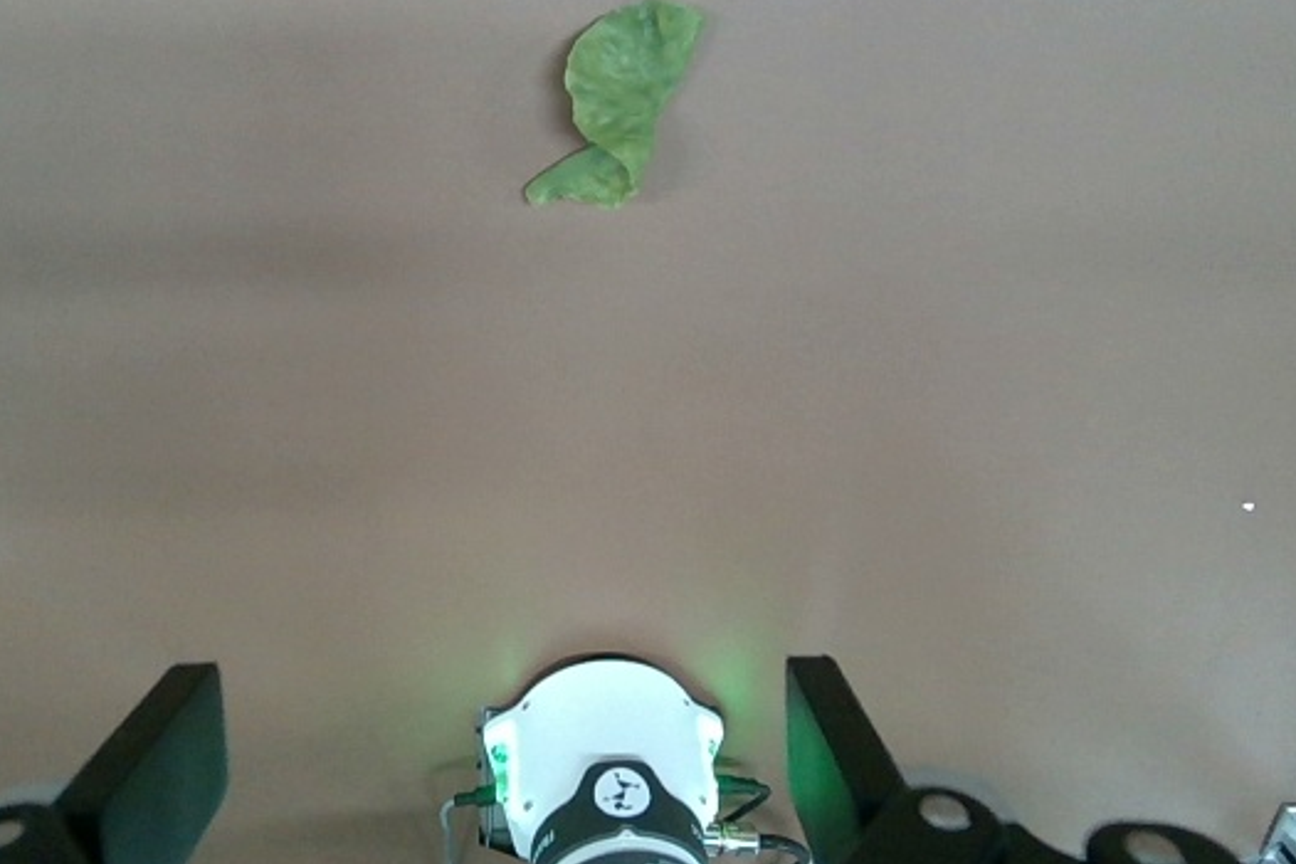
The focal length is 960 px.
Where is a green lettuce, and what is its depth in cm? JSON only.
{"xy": [628, 60], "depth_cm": 53.9}
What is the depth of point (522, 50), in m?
0.54
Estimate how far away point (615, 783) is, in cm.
64.0
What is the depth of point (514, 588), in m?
0.70
